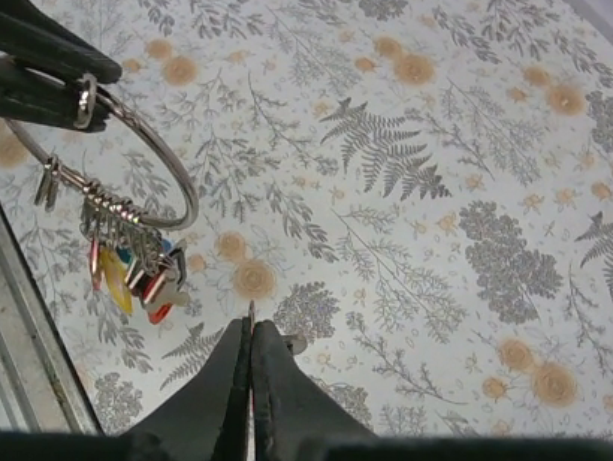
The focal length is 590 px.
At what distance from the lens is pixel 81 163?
0.591 m

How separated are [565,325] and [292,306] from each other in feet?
0.847

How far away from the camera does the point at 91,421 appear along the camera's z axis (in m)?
0.485

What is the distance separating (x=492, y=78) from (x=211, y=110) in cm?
32.1

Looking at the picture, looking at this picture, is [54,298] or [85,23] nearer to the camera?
[54,298]

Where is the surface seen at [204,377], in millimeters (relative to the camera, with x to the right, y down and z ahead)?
(-18, 26, 100)

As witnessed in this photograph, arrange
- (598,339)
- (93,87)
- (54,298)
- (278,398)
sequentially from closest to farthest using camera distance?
(278,398), (93,87), (54,298), (598,339)

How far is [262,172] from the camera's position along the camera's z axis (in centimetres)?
60.7

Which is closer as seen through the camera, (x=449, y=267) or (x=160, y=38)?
(x=449, y=267)

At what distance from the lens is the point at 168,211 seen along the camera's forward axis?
0.578 m

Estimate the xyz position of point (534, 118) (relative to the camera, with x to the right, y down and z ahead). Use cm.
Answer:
(24.9, -12.2, 67.0)

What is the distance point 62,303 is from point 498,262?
0.421m

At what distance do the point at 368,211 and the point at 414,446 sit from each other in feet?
1.865

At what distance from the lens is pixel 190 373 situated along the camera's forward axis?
511mm

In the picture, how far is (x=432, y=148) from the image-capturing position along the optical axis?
2.099 ft

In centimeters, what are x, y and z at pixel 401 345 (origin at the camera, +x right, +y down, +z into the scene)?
(8.6, 10.5, 54.2)

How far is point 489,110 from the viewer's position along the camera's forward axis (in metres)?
0.669

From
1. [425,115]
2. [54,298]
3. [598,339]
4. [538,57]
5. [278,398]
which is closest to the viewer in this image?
[278,398]

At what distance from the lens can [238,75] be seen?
658mm

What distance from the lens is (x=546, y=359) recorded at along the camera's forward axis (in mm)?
550

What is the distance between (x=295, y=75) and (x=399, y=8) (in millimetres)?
166

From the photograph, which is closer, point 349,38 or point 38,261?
point 38,261

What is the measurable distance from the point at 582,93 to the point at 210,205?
44.1 centimetres
